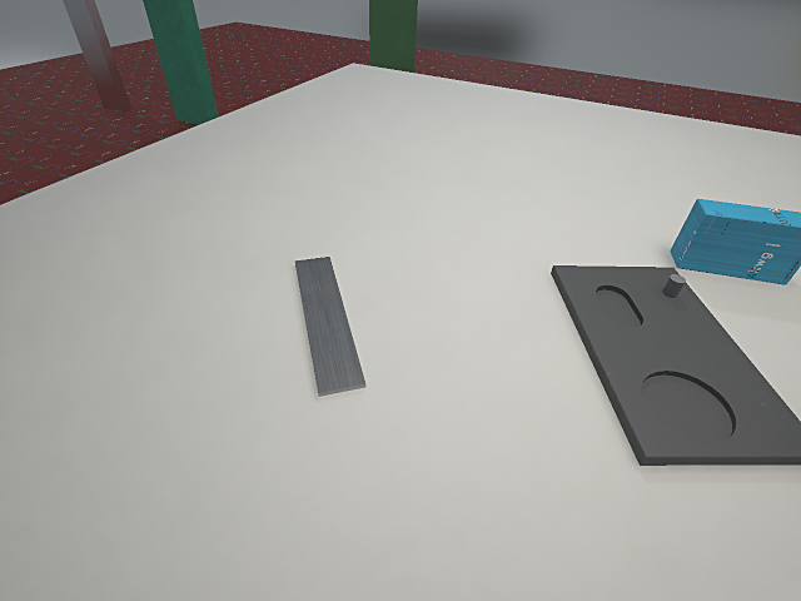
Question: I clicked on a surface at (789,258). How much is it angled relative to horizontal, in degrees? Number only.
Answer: 90

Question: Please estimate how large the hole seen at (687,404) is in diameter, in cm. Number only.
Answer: 5.0

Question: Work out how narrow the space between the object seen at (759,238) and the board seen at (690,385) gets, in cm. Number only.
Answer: 1.4

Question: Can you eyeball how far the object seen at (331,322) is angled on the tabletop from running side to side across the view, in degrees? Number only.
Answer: 74

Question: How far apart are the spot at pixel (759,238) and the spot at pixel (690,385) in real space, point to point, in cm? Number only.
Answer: 15.8

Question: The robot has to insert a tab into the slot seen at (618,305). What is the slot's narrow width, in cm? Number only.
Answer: 2.5

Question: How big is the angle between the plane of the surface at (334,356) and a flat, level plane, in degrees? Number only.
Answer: 0

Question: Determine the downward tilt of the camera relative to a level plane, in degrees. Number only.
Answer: 41

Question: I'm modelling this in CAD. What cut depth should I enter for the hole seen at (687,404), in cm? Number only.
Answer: 0.4

